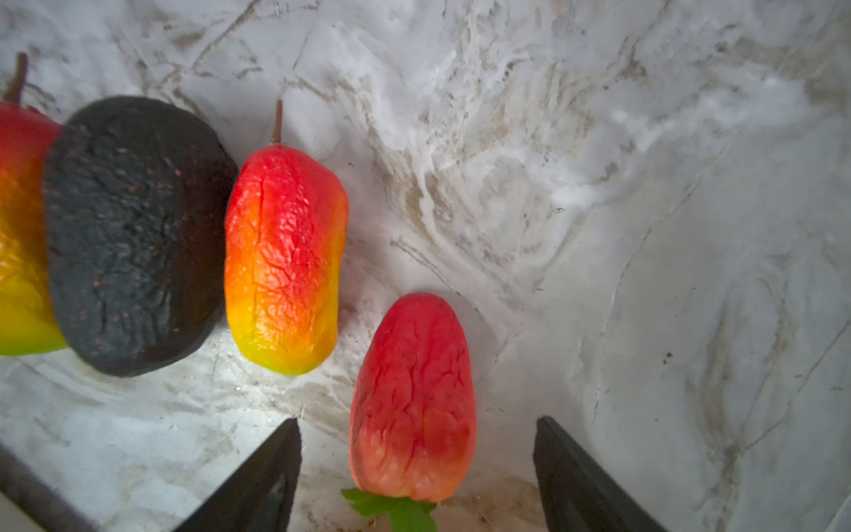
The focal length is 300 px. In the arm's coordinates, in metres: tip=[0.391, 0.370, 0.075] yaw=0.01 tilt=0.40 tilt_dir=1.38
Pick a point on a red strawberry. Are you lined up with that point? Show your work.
Red strawberry: pixel (412, 400)
Where the gripper would land: (413, 415)
Error right in the image ≈ 0.000 m
Error up in the image ≈ 0.003 m
Image right, in the arm's axes = (cos(yaw), sin(yaw)) = (cos(0.01), sin(0.01)) = (1.000, 0.010)
Image up, in the arm's axes = (-sin(yaw), cos(yaw)) = (-0.010, 1.000)
Move = error right × image right + error up × image up = 0.000 × (1.000, 0.010) + 0.003 × (-0.010, 1.000) = (0.000, 0.003) m
New position = tip + move = (0.391, 0.370) + (0.000, 0.003) = (0.391, 0.373) m
Length of the move = √(0.000² + 0.003²) = 0.003 m
Lined up (within 0.02 m)? 0.003 < 0.02, so yes
